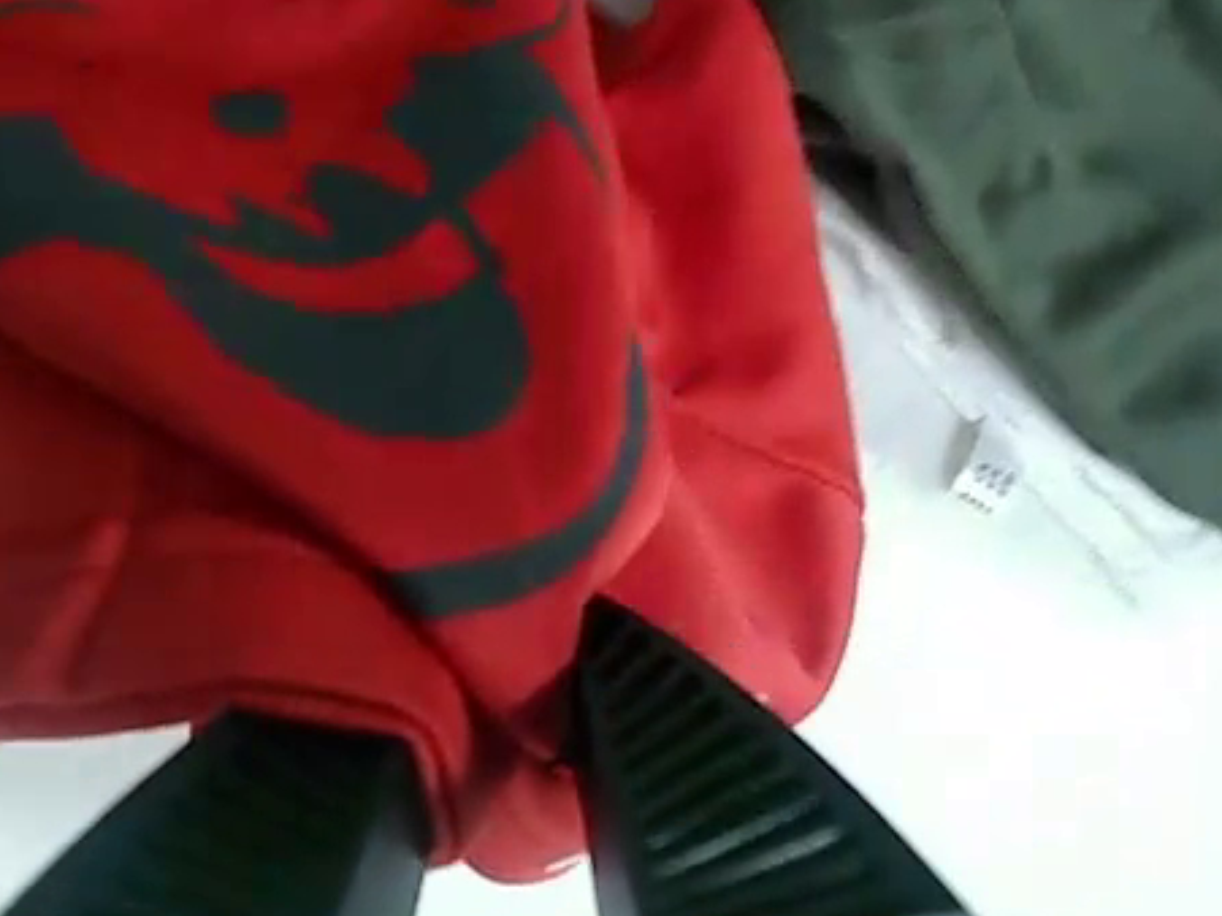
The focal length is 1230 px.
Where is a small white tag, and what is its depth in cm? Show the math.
Pixel: (984, 483)
Edges: (975, 511), (1005, 438)
Apparent size = sqrt((1005 - 975)^2 + (511 - 438)^2) = 79 px
Actual size: about 1.6 cm
Distance = focal length * actual size / apparent size = 1230 * 1.6 / 79 = 24.9 cm
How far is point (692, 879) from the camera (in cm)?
8.8
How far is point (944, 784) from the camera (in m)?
0.25
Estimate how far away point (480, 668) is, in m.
0.12
